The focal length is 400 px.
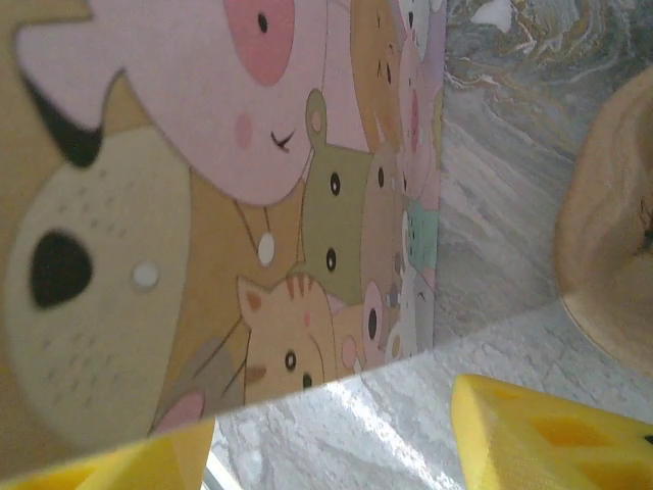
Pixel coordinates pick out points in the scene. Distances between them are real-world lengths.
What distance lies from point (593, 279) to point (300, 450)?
164 millimetres

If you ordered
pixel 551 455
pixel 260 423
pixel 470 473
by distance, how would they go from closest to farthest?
pixel 551 455 → pixel 470 473 → pixel 260 423

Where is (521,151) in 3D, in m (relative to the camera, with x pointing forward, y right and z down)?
(0.189, 0.093, -0.045)

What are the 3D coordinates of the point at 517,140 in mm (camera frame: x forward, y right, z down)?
(191, 92, -51)

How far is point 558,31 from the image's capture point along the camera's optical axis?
0.19m

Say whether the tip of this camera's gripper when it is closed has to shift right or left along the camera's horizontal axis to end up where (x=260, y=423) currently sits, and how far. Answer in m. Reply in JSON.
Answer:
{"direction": "left", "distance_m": 0.039}

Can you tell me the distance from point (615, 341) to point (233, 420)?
0.20 meters

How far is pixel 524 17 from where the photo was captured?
0.656 feet

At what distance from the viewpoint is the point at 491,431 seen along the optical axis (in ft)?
0.24

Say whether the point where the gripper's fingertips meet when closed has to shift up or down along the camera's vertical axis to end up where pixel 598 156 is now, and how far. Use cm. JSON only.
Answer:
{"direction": "up", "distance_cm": 6.5}

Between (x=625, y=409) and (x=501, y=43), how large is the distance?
177mm

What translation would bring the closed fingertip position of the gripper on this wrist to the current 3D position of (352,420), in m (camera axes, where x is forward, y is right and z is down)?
(0.109, 0.011, 0.053)

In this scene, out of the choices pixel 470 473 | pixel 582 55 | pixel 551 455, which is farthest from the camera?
pixel 582 55

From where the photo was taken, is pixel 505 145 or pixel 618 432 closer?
pixel 618 432

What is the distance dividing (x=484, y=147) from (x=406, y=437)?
14.6 cm

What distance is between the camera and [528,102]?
192 mm

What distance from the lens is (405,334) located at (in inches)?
6.47

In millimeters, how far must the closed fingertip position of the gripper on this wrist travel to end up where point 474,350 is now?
112

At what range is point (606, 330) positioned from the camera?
0.12m

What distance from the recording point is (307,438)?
21.1cm

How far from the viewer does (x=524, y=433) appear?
6.4cm

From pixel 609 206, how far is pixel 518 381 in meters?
0.09

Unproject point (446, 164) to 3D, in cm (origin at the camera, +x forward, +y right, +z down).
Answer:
(20.4, 6.1, -4.1)

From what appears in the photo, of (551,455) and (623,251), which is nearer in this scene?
(551,455)

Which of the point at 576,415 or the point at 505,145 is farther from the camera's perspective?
the point at 505,145

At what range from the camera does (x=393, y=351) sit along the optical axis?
0.499 ft

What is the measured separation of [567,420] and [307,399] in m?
0.16
